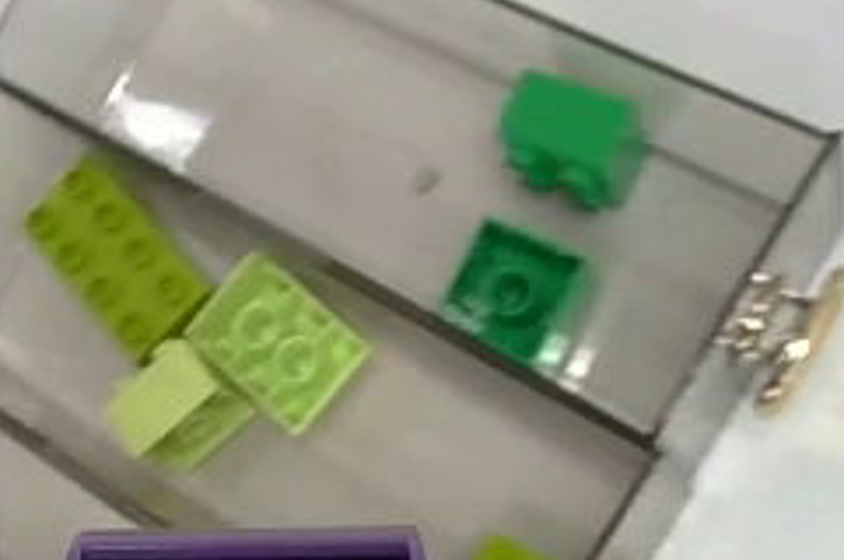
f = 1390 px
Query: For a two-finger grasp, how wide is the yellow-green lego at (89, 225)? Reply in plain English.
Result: That'd be about 3.2 cm.
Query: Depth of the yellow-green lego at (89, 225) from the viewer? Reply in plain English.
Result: I'd estimate 41.2 cm.
